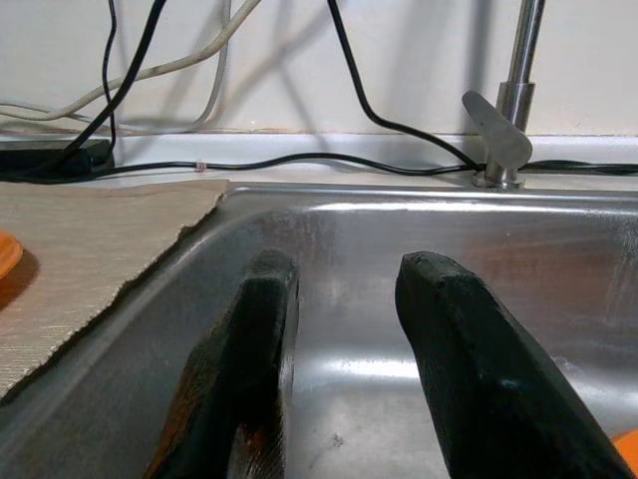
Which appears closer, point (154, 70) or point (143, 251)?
point (143, 251)

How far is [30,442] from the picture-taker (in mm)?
137

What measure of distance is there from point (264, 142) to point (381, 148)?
13.0 centimetres

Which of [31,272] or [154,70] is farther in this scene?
[154,70]

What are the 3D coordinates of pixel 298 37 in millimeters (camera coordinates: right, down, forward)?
(-16, -200, 409)

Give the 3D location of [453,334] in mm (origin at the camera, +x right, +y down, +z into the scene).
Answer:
(24, 17, 67)

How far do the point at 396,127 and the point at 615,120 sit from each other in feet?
0.796

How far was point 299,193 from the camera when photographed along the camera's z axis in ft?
1.175

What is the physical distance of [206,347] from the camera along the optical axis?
6.6cm

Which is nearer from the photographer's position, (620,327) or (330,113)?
(620,327)

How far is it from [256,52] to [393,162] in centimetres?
18.4

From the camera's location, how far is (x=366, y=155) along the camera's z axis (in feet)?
1.414

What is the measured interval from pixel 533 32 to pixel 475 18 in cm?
7.8

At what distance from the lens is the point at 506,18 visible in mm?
380

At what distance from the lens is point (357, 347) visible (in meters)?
0.371

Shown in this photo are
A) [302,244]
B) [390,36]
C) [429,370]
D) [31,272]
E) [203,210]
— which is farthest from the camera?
[390,36]

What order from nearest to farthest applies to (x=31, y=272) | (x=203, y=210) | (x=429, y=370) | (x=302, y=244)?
(x=429, y=370) → (x=31, y=272) → (x=203, y=210) → (x=302, y=244)

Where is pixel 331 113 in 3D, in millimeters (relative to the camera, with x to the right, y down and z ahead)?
(19, -130, 437)

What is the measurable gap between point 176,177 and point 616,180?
1.481 feet

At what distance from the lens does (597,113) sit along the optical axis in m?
0.407

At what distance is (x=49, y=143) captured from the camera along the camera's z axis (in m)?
0.432

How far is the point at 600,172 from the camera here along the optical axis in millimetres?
405

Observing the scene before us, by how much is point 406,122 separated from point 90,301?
1.155 feet
